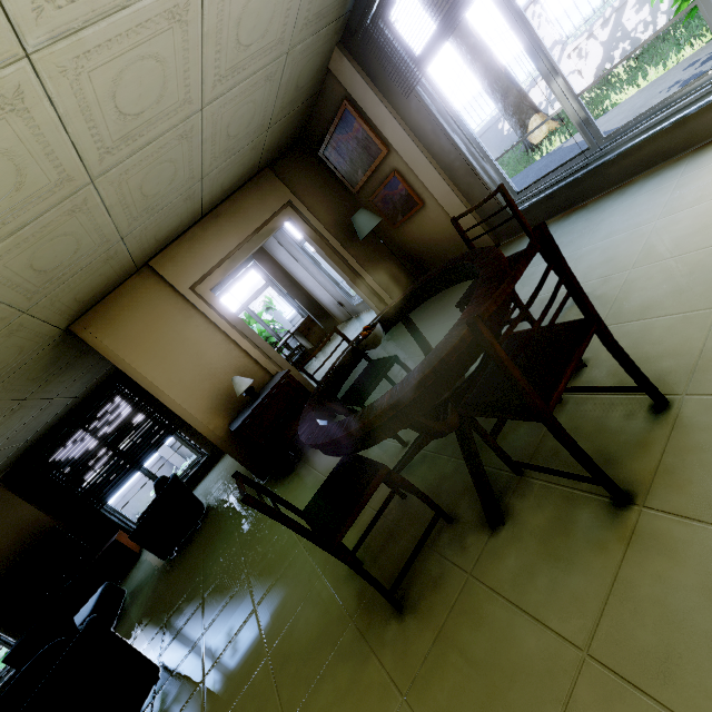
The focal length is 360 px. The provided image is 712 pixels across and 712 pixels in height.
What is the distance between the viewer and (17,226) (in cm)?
220

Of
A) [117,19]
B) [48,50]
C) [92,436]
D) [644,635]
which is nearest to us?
[644,635]

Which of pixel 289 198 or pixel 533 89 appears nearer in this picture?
pixel 289 198

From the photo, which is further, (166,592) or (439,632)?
(166,592)

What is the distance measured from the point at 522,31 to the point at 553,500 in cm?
343

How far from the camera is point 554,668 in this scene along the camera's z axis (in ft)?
3.55

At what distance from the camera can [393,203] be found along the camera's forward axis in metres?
4.90

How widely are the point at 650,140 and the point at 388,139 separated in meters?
2.53

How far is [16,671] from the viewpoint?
249 inches

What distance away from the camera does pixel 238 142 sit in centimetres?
369

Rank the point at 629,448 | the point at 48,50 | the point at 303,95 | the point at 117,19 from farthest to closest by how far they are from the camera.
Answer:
the point at 303,95 → the point at 117,19 → the point at 48,50 → the point at 629,448

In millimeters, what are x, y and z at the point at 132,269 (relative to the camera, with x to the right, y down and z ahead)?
(-2536, -980, 4047)

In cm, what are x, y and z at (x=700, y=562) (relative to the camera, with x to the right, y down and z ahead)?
(98, 59, 101)

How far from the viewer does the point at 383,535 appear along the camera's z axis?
82.4 inches

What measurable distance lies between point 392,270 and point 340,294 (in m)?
2.70

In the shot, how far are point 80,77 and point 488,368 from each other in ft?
8.04

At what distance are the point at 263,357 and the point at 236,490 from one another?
2.08m

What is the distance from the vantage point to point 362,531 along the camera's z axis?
89.5 inches

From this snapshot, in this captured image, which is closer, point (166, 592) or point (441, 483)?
point (441, 483)

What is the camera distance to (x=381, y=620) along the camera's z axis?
5.49 feet

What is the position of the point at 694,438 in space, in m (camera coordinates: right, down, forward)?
(1.19, 0.29, 1.25)

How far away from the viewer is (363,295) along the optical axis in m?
5.31

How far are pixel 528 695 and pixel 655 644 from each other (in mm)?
398
